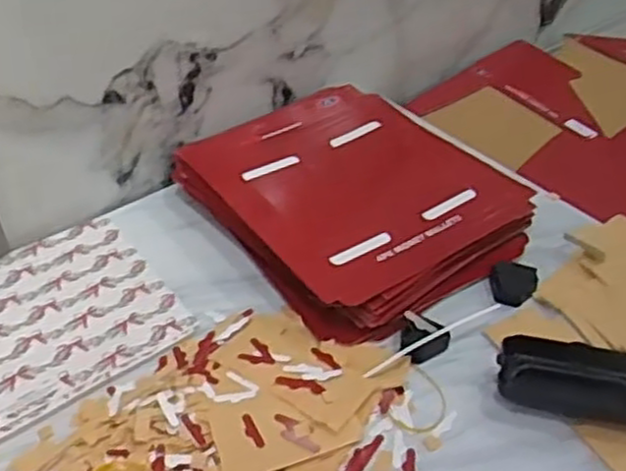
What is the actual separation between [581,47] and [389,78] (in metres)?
0.300

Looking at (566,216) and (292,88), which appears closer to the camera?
(566,216)

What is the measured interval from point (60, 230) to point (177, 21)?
0.698ft

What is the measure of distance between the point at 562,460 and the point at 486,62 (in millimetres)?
646

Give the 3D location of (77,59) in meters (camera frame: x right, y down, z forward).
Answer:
(-0.195, -0.146, 0.635)

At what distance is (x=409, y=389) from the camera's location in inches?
21.55

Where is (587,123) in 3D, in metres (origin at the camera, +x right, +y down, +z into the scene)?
(0.322, -0.132, 0.871)

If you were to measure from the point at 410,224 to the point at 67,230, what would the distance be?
0.989 ft

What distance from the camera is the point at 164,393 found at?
0.537 meters

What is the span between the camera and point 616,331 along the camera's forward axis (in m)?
0.592

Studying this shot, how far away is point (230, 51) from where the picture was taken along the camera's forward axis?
712mm

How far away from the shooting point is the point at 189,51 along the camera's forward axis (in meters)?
0.690

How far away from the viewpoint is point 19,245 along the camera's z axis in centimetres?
66.9

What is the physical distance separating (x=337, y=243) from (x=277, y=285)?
62mm

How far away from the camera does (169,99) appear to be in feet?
2.308

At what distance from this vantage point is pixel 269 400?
20.94 inches

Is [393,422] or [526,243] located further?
[526,243]

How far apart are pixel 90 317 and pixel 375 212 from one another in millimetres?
247

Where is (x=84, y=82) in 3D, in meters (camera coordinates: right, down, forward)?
(-0.192, -0.129, 0.644)

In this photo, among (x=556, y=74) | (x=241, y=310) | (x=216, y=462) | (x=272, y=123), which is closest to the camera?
(x=216, y=462)

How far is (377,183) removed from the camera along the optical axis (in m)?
0.685

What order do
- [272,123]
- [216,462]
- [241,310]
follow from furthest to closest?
[272,123], [241,310], [216,462]
